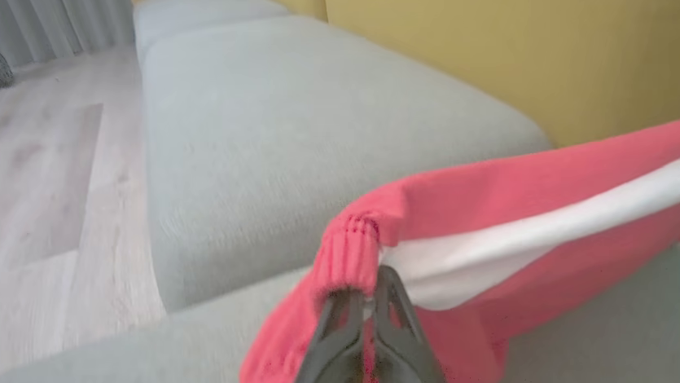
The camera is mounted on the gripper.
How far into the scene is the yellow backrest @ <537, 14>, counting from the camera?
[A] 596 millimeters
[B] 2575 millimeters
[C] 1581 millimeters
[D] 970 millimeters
A
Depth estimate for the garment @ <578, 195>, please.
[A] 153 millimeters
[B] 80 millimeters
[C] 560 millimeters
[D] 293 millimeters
A
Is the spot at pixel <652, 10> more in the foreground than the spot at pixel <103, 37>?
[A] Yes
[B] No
A
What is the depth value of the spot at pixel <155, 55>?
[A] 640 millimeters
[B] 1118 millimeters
B
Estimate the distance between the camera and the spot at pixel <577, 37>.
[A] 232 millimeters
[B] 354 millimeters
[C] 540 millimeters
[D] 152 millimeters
C
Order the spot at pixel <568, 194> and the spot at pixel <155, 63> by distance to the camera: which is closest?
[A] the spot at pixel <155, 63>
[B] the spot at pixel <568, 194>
B
